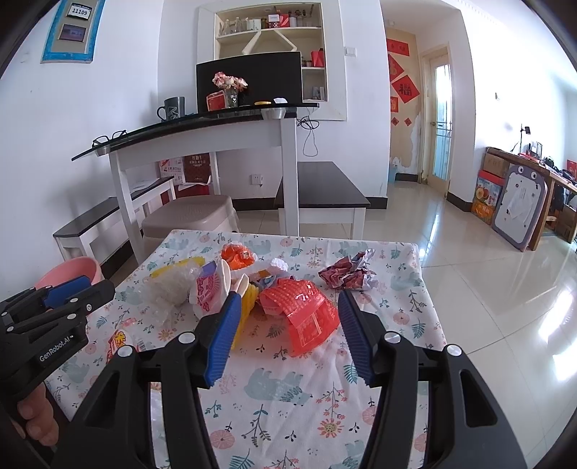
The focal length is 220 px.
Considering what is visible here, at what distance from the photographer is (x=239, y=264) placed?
29.7cm

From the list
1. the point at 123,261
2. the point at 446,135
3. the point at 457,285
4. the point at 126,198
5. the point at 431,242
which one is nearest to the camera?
the point at 126,198

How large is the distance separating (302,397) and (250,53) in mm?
2111

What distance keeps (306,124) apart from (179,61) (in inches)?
50.21

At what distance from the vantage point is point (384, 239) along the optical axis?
1.43 m

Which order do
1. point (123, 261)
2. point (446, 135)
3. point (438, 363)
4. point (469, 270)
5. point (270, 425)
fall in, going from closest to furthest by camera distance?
point (438, 363) < point (270, 425) < point (469, 270) < point (123, 261) < point (446, 135)

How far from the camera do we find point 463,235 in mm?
1455

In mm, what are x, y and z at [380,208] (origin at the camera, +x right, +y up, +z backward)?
(832, 273, -1908)

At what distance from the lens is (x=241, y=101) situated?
48.94 inches

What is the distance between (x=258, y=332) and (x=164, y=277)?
13.8cm

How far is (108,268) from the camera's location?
3.479ft

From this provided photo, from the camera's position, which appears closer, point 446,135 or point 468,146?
point 468,146

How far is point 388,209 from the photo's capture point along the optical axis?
75.94 inches

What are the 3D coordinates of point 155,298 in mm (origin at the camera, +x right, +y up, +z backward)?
(-174, -78, -244)

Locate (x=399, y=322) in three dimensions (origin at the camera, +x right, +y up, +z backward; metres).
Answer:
(0.139, -0.107, -0.241)

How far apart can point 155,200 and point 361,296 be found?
1827mm

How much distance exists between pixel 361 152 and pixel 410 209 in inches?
30.67

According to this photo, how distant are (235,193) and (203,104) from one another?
0.82 meters

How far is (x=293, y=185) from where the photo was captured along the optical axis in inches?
23.85

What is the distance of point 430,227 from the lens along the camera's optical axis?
5.172 ft

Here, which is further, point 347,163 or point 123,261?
point 347,163

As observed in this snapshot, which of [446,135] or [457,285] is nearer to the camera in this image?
[457,285]

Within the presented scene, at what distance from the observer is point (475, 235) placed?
1.43 m
